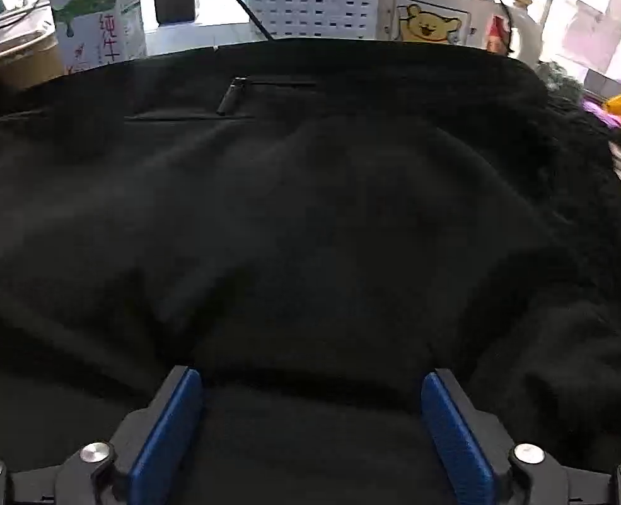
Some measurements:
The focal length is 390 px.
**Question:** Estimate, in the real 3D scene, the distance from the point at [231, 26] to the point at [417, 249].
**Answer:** 29.0 cm

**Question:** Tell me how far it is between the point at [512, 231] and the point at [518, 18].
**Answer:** 25.2 cm

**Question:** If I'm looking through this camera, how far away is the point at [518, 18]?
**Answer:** 24.6 cm

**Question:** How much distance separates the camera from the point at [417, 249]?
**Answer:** 12.6 cm

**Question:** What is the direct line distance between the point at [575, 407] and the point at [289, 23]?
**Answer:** 28.3 cm

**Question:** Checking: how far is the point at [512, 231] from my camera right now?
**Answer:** 11.5 cm

